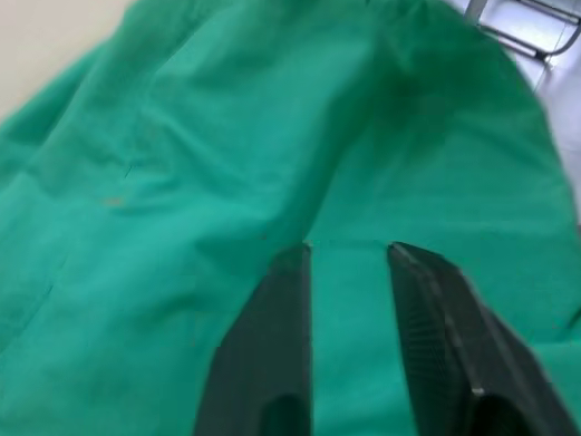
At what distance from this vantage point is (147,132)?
0.192m

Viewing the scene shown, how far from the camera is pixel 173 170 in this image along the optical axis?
7.14 inches

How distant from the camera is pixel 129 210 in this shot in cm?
16.7

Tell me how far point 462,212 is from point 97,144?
158 mm

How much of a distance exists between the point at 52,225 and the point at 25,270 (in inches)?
0.89

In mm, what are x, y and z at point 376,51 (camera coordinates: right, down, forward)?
(42, -82, 214)

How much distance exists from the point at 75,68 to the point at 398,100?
0.525 feet

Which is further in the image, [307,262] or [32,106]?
[32,106]

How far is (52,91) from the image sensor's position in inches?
8.26

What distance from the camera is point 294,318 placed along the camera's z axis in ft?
0.215

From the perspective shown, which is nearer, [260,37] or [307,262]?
[307,262]

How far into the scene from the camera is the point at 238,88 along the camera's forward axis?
0.674 feet

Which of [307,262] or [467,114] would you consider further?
[467,114]

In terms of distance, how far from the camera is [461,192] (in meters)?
0.190

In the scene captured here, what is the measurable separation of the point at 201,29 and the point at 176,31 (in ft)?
0.044

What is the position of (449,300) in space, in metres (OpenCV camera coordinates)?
(0.025, 0.013, 0.069)

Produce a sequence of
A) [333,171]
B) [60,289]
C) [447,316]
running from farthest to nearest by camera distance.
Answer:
[333,171], [60,289], [447,316]

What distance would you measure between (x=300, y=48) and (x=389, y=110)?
53 mm

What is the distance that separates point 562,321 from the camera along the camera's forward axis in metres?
0.148

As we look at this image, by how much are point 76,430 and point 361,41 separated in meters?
0.197

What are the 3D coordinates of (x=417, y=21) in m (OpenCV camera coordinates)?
(0.065, -0.101, 0.223)

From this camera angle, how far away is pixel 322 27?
0.725 ft

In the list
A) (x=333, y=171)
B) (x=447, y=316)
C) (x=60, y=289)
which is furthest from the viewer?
(x=333, y=171)
